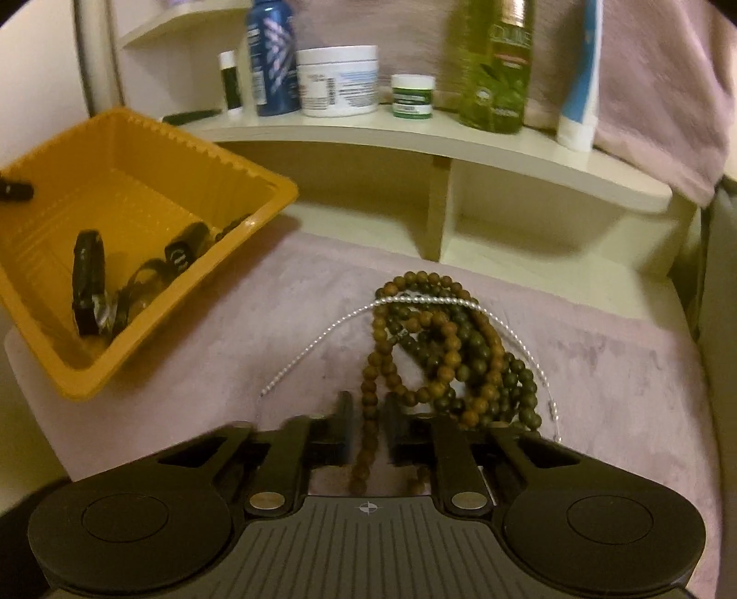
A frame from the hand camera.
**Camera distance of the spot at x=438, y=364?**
~19.1 cm

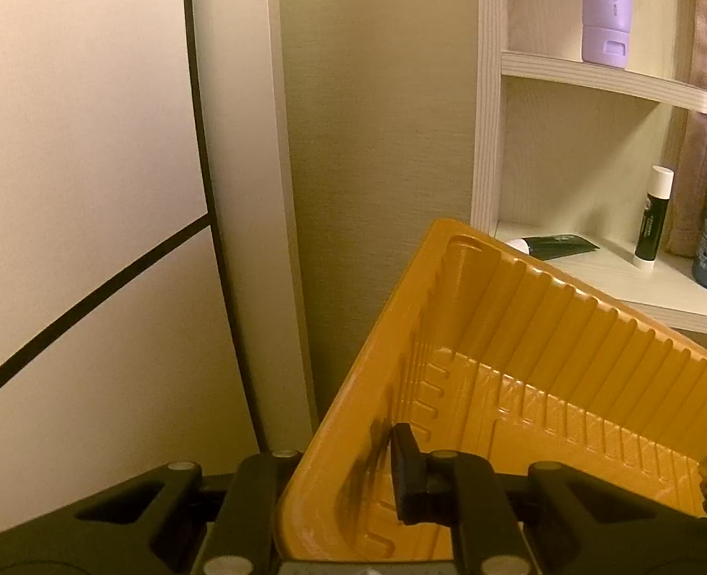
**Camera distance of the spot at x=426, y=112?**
~36.6 cm

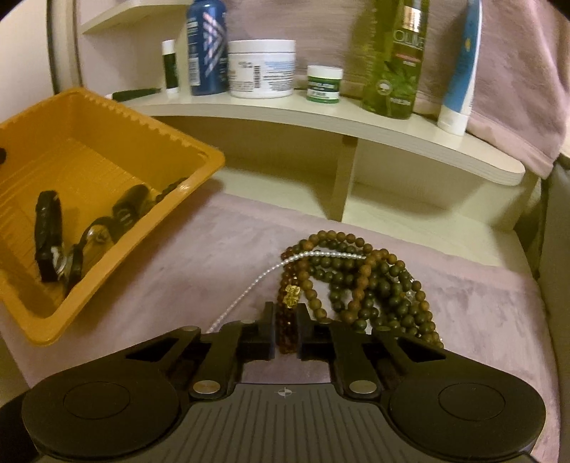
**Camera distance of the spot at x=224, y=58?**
~24.6 cm

